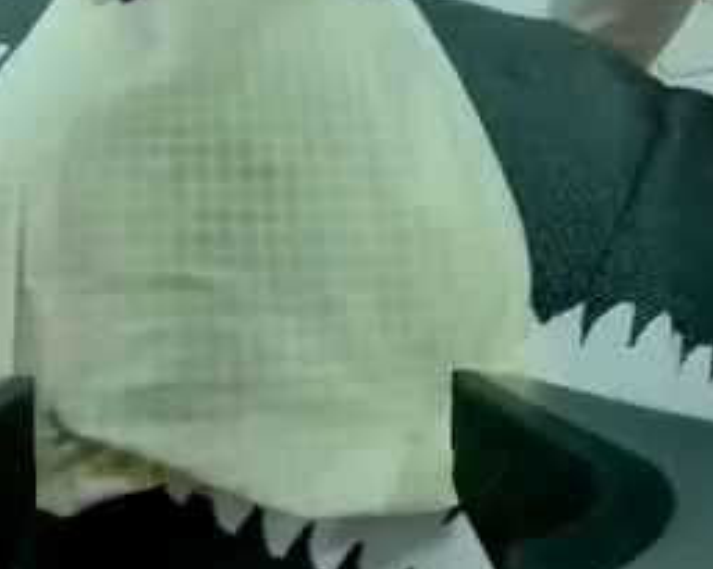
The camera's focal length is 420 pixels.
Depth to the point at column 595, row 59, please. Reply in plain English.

Measured from the camera, the point at column 595, row 59 is 8.8 inches away.

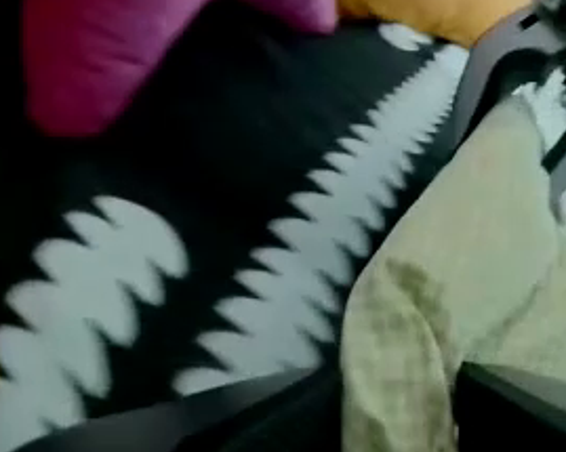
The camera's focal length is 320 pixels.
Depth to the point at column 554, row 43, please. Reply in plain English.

Measured from the camera, the point at column 554, row 43 is 4.9 inches away.

